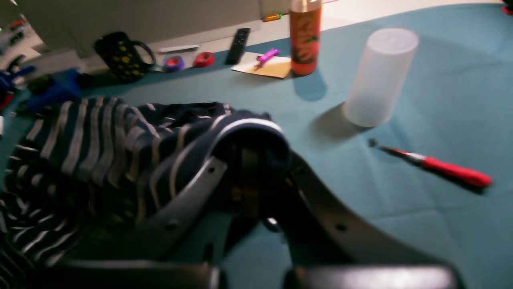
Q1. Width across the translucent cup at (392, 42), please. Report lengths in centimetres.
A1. 7.1 cm

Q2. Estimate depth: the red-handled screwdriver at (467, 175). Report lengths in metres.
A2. 0.303 m

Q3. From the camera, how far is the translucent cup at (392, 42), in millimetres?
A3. 305 mm

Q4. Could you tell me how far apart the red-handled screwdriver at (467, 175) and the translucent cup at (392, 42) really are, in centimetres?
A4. 21.2 cm

